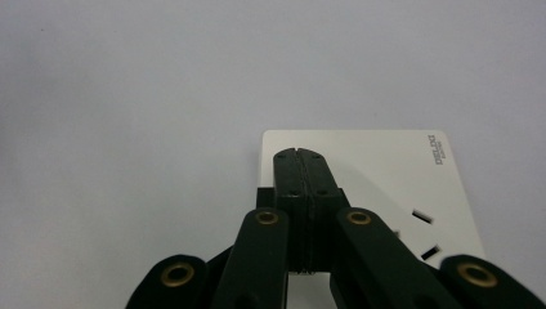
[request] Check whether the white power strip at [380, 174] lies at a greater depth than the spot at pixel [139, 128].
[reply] No
